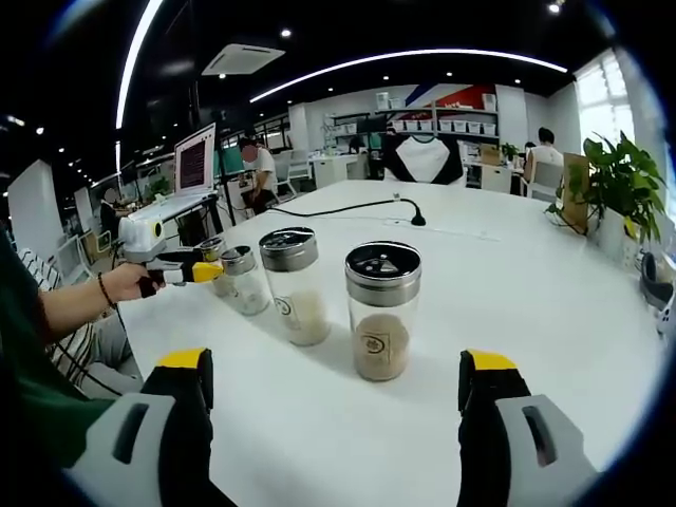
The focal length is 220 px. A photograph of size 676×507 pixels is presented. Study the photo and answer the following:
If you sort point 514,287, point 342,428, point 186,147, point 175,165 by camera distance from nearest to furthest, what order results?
point 342,428 → point 514,287 → point 186,147 → point 175,165

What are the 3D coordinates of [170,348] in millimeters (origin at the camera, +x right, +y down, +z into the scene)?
(-228, 131, 224)

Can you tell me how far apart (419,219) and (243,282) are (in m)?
0.412

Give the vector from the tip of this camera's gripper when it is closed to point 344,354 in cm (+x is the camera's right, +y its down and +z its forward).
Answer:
(-0.2, 5.1, 9.0)

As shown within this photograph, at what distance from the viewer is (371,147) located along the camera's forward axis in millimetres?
3620

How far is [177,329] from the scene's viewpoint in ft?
0.850

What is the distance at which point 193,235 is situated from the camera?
192.3 cm

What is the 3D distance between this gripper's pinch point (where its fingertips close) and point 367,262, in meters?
0.054

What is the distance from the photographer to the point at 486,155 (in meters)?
2.065

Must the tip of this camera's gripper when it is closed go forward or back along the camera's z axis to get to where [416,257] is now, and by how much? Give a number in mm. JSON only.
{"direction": "forward", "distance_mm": 20}

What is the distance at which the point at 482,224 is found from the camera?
1.580ft

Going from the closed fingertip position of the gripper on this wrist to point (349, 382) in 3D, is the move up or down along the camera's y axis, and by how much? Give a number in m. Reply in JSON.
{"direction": "down", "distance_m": 0.068}

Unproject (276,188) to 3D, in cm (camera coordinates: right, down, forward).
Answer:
(-67.1, -72.2, 236.3)

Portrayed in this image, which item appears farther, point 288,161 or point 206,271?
point 288,161

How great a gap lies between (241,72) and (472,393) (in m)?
3.936

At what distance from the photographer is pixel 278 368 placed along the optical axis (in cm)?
20.6

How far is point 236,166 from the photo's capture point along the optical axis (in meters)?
1.639

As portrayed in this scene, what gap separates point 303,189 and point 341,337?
3.725 m

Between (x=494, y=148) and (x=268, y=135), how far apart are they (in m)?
5.650

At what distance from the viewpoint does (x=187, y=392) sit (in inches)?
2.30

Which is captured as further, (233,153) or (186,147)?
(233,153)

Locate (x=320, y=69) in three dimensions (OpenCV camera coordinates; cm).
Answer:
(-29.4, -346.3, 313.5)

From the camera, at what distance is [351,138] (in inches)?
198.59

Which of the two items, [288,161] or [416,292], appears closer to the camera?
[416,292]

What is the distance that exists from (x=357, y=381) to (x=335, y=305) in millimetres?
120

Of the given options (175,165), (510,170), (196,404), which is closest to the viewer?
(196,404)

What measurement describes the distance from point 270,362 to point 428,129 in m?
5.171
